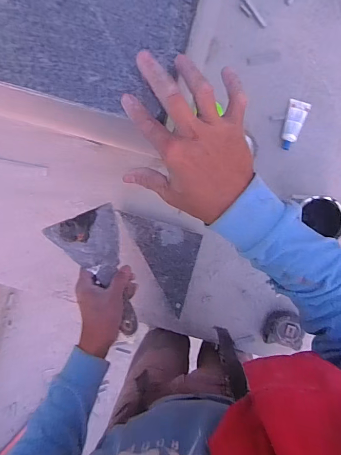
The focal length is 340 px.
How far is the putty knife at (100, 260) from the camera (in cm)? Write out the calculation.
Edges: (79, 214), (127, 335)
True span parallel to the image plane ≈ 19.9 cm
Span in pixels = √((127 - 79)² + (335 - 214)²) = 130 px
Distance = focal length · true span / span in pixels = 340 · 19.9 / 130 = 52.0 cm
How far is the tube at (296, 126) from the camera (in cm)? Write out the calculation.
Edges: (300, 100), (285, 150)
True span parallel to the image plane ≈ 11.4 cm
Span in pixels = √((300 - 285)² + (150 - 100)²) = 52 px
Distance = focal length · true span / span in pixels = 340 · 11.4 / 52 = 74.5 cm
